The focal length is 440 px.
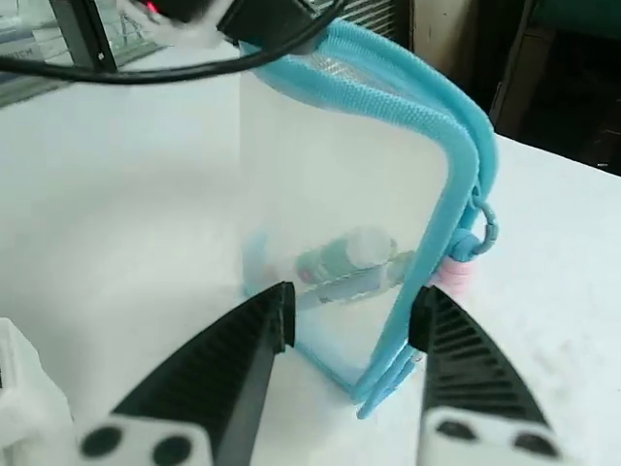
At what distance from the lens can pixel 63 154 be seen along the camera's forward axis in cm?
49.3

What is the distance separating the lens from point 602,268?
0.368 m

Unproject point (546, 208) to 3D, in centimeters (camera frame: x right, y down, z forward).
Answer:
(21.8, -2.4, 42.1)

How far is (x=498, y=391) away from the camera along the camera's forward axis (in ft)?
0.281

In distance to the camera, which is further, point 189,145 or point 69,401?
point 189,145

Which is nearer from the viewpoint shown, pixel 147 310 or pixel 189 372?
pixel 189 372

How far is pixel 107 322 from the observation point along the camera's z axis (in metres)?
0.334

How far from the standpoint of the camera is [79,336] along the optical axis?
1.067 feet

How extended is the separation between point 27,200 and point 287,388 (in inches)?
13.14

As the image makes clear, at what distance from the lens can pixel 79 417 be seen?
0.281 metres

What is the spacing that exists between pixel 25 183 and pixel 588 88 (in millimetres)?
1268

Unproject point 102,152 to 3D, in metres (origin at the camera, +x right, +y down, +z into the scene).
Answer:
(-0.244, -0.090, 0.493)

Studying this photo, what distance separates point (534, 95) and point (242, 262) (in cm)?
118.5

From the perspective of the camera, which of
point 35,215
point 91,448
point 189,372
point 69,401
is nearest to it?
point 91,448

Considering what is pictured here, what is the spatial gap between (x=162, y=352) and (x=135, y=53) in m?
0.592

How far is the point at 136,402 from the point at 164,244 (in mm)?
325

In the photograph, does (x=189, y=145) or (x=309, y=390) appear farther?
(x=189, y=145)

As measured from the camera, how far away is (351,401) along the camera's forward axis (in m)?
0.287

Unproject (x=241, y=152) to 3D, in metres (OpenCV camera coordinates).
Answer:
(-0.088, -0.090, 0.492)

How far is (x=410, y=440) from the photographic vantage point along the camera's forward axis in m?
0.269

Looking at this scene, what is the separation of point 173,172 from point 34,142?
188 mm

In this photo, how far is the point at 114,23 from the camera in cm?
75.6

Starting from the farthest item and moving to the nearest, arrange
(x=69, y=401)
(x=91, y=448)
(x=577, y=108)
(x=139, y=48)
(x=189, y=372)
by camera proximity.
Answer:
(x=577, y=108) > (x=139, y=48) > (x=69, y=401) > (x=189, y=372) > (x=91, y=448)
